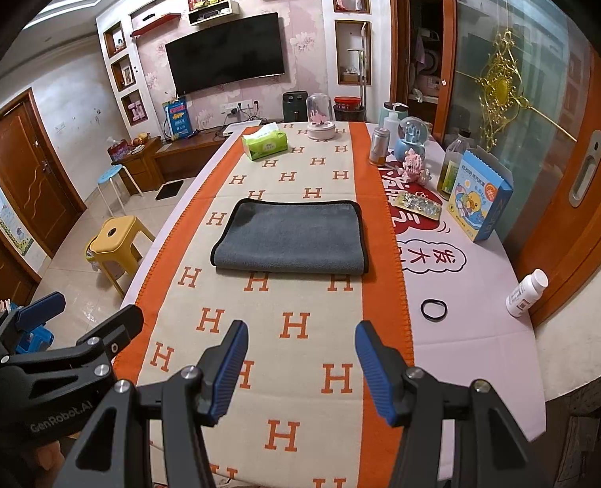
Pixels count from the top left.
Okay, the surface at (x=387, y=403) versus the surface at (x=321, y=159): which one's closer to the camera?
surface at (x=387, y=403)
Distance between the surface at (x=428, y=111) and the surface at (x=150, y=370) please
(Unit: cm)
202.6
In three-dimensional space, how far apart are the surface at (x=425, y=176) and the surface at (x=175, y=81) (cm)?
245.1
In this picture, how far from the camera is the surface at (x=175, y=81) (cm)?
177.3
